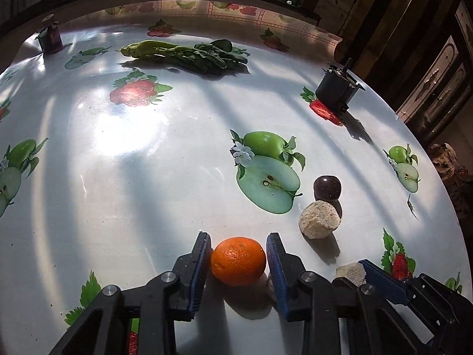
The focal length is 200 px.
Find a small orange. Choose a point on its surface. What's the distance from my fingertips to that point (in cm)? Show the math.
Where the fingertips would meet: pixel (238, 238), depth ≈ 13.1 cm
Small orange: pixel (238, 259), depth ≈ 9.8 cm
Forward = object depth − fingertip depth = 9.8 − 13.1 = -3.3 cm
Right of the fingertips ≈ 0.0 cm
Down from the fingertips ≈ 0.3 cm
Total distance = √(forward² + right² + down²) = √((-3.3)² + 0.0² + 0.3²) = 3.3 cm
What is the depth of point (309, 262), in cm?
13.8
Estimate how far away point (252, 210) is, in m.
0.149
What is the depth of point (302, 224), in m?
0.148
